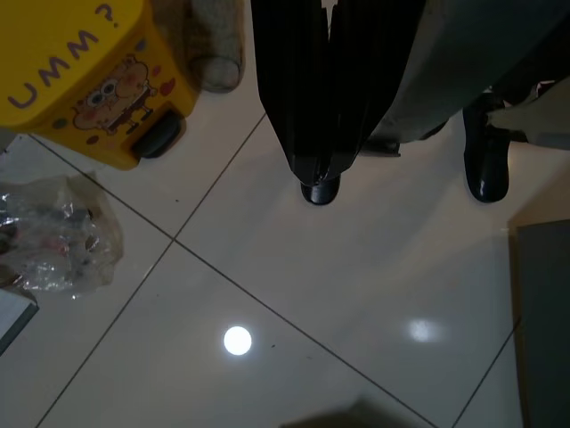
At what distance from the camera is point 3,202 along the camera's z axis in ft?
1.849

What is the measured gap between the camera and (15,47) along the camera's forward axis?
1.249 ft

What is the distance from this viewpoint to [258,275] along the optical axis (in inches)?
25.41

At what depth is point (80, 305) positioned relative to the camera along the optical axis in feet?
2.101

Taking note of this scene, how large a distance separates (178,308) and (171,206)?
7.36 inches

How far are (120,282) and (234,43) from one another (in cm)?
48.4

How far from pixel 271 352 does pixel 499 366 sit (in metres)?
0.404

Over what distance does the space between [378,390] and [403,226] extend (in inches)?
11.52

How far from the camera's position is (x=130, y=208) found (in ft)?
2.164

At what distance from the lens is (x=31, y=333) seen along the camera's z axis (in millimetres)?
635

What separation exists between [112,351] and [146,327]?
0.074 meters

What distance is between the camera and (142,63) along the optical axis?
0.464 metres

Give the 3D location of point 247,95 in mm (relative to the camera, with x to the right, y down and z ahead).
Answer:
(-73, -238, 675)

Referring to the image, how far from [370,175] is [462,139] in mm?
181

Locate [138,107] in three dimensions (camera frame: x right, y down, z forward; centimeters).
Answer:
(-22.1, -17.0, 52.9)

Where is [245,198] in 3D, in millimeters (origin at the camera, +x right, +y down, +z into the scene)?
(-75, -41, 659)

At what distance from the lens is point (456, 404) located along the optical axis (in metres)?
0.613

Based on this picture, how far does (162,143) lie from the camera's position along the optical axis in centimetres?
62.9
